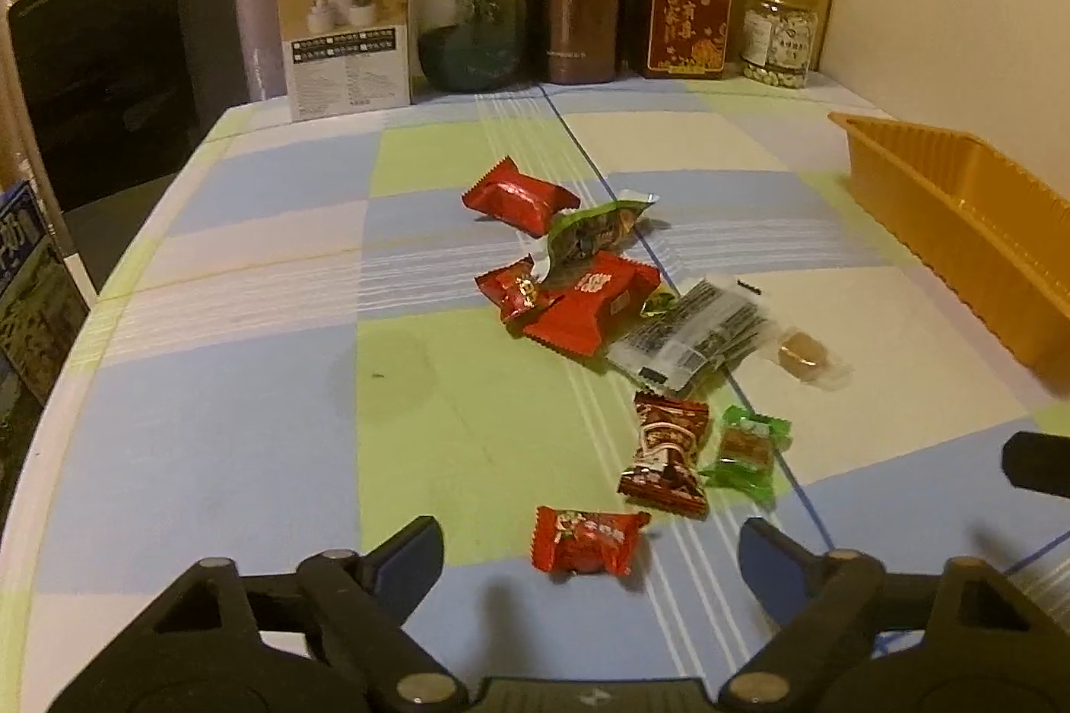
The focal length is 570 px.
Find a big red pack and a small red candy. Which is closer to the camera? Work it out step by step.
Big red pack: pixel (596, 302), depth ≈ 26.7 cm
Small red candy: pixel (589, 540), depth ≈ 18.8 cm
Depths: 18.8 < 26.7
Closer to the camera: small red candy
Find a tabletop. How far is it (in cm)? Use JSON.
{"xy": [228, 400], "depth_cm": 23.9}
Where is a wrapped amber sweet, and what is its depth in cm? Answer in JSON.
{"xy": [805, 356], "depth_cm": 26.9}
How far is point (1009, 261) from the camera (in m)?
0.259
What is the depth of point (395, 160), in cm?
42.4
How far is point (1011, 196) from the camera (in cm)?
40.5
